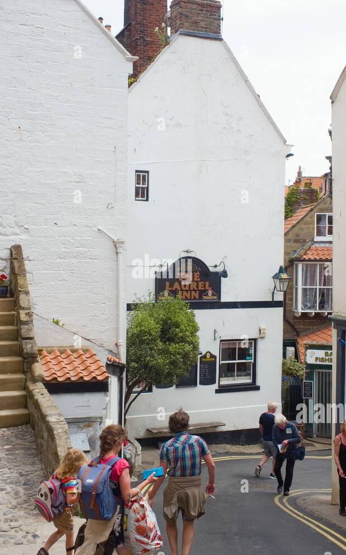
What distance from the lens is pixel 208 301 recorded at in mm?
19429

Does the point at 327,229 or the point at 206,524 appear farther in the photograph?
the point at 327,229

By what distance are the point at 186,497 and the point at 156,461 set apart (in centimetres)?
968

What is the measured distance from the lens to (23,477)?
8.02m

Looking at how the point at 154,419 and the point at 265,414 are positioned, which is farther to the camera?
the point at 154,419

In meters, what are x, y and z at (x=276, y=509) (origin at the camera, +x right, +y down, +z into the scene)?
(1.85, 4.13, 11.80)

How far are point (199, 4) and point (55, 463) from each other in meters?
15.6

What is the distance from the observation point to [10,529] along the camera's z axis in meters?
6.76

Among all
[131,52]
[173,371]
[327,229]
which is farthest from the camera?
[327,229]

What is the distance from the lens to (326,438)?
78.4ft

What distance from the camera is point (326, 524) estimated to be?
11005mm

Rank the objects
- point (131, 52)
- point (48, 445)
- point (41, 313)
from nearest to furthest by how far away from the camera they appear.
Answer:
point (48, 445), point (41, 313), point (131, 52)

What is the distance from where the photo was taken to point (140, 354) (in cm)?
1591

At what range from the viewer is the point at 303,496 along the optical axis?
45.4 ft

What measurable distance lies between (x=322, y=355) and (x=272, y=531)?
14551mm

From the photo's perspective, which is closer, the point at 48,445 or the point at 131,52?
the point at 48,445

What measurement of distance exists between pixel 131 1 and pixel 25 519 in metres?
18.0

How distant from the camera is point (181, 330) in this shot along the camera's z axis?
16803mm

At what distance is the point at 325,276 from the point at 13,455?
18.6m

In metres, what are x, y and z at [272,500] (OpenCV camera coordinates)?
(1.91, 4.28, 12.72)

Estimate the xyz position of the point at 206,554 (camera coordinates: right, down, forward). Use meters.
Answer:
(0.42, 3.53, 8.39)

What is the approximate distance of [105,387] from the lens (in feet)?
37.9

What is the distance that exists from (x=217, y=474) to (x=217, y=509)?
433cm
